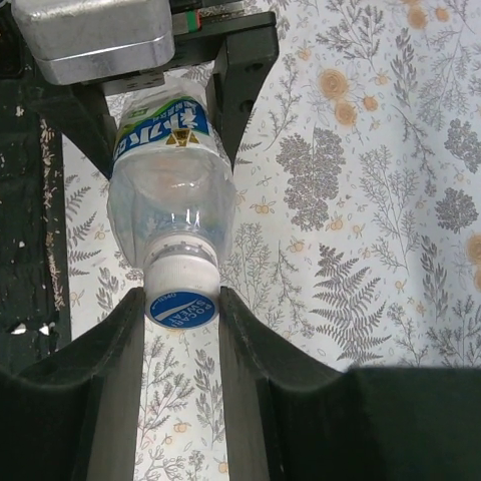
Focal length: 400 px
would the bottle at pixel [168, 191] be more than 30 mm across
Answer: Yes
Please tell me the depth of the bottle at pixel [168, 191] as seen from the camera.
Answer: 168 mm
